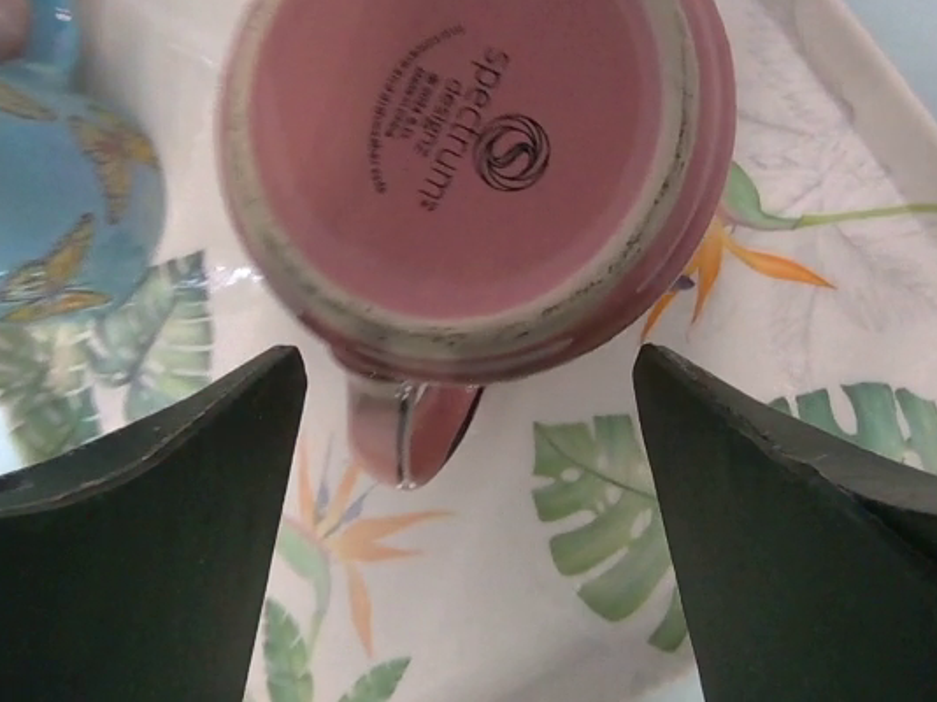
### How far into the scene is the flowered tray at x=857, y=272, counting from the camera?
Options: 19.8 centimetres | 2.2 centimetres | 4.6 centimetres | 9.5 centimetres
19.8 centimetres

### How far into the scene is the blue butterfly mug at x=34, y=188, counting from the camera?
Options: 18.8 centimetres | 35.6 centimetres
18.8 centimetres

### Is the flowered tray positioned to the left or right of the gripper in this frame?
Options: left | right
right

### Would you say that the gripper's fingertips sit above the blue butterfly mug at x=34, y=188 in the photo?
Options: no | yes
no

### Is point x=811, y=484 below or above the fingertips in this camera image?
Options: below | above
below

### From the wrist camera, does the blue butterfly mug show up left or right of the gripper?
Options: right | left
left

